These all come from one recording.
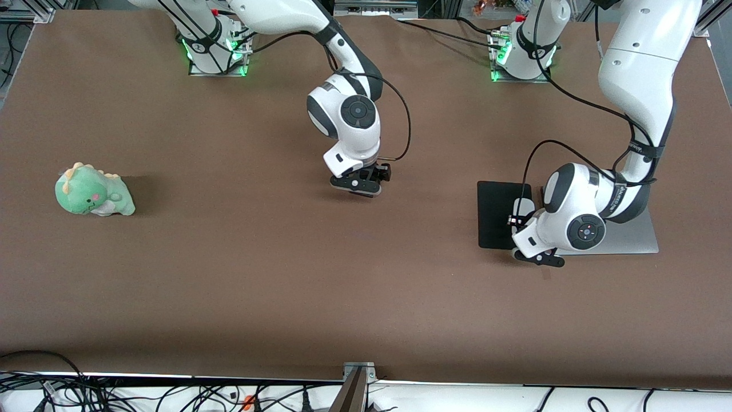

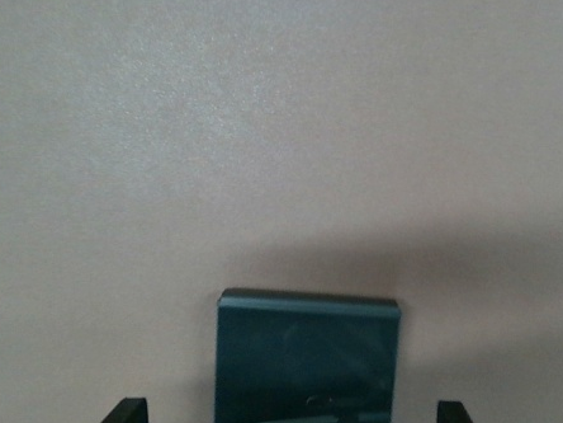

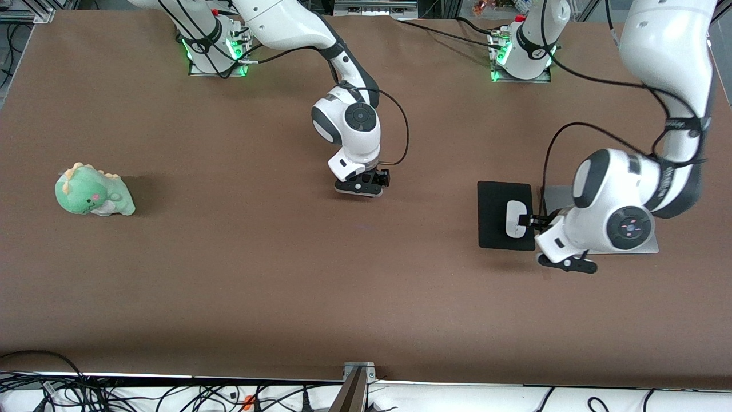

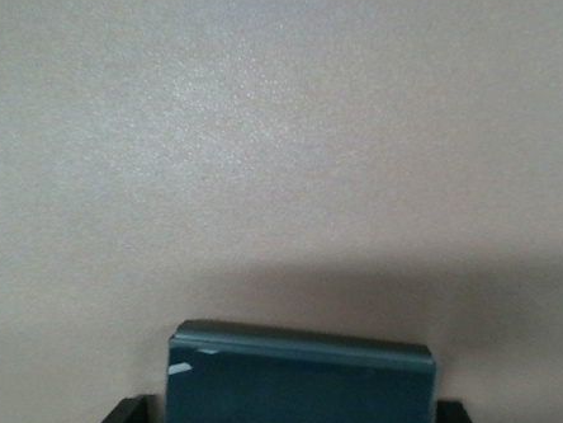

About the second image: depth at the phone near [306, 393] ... 19cm
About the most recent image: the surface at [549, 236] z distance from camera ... 14cm
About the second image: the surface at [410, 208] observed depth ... 20cm
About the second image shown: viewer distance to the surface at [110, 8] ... 20cm
